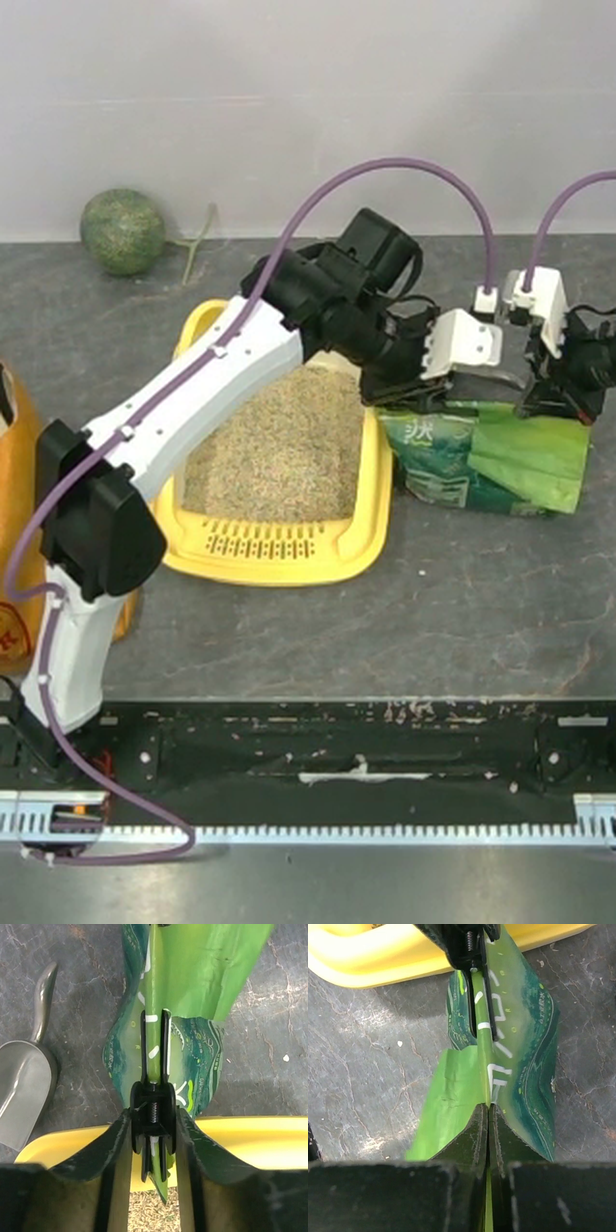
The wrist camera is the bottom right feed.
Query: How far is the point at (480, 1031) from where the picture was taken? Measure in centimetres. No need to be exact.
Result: Approximately 14 centimetres.
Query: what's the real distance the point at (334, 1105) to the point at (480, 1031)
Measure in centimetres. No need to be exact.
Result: Approximately 30 centimetres.
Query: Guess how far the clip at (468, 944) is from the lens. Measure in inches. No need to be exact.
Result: Approximately 6 inches.
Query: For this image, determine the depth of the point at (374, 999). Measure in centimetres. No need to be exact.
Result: Approximately 36 centimetres.
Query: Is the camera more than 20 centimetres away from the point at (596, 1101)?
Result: Yes.
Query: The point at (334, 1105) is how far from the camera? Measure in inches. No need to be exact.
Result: Approximately 15 inches.
